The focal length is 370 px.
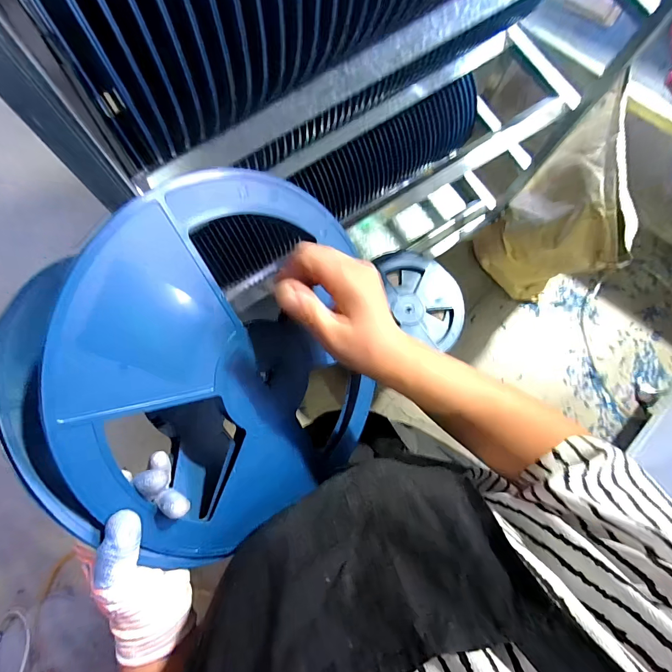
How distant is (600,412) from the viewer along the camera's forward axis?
4.189ft

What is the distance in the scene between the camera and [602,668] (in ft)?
0.52

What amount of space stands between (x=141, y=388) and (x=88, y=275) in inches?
3.14

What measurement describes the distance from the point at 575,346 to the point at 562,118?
0.73m

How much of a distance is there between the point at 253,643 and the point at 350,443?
23.1cm

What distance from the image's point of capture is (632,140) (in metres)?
1.55

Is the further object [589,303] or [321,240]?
[589,303]

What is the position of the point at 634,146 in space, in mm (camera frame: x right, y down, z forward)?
(1102, -686, 1541)

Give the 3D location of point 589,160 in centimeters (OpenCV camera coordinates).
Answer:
(59.4, -40.5, 96.6)

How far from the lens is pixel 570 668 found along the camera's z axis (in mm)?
161

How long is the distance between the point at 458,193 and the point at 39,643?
6.413ft

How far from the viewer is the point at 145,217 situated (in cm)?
23.6

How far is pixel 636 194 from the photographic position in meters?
1.57

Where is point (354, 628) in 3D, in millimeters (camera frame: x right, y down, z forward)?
(10, 168, 194)

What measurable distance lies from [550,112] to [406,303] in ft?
1.76

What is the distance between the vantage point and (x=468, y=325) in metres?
1.39

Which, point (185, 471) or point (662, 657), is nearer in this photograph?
point (662, 657)

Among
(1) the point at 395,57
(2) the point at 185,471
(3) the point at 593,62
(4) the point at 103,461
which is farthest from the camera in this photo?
(3) the point at 593,62

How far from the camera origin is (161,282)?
0.25 metres

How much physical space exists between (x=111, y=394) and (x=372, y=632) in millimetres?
214

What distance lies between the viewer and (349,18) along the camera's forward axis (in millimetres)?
463

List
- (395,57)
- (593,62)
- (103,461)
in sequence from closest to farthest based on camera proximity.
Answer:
(103,461), (395,57), (593,62)
